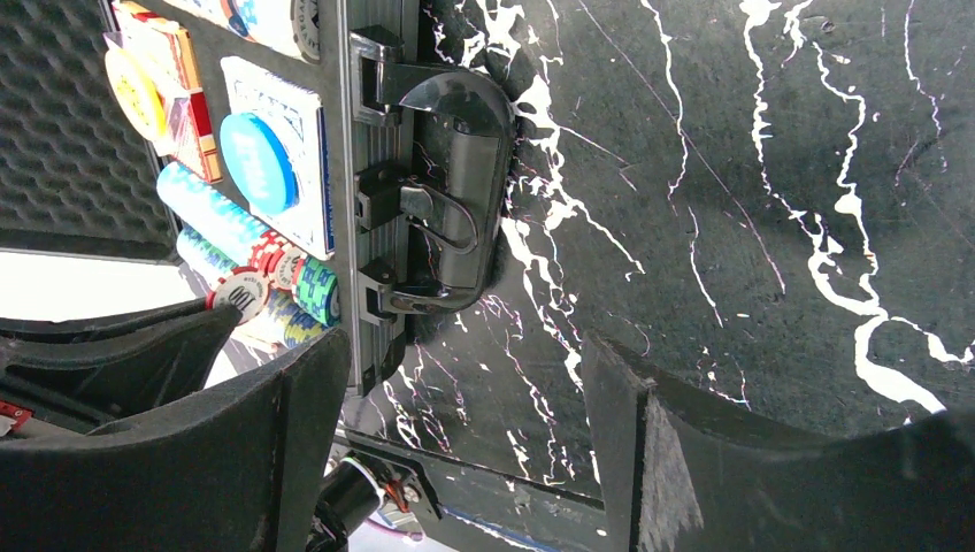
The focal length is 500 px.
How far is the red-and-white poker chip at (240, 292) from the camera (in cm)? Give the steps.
Actual size ≈ 3.1 cm
Edges: (218, 281), (264, 304)
Apparent size = √((264 − 218)² + (304 − 281)²) = 51 px
Distance from the camera = focal length × actual size / apparent size = 500 × 3.1 / 51 = 30.4 cm
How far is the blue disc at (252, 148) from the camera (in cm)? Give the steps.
Actual size ≈ 4.8 cm
Edges: (238, 114), (278, 213)
Apparent size = √((278 − 238)² + (213 − 114)²) = 107 px
Distance from the camera = focal length × actual size / apparent size = 500 × 4.8 / 107 = 22.4 cm
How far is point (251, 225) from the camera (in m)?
0.310
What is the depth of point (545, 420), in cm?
31.3
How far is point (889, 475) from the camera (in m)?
0.040
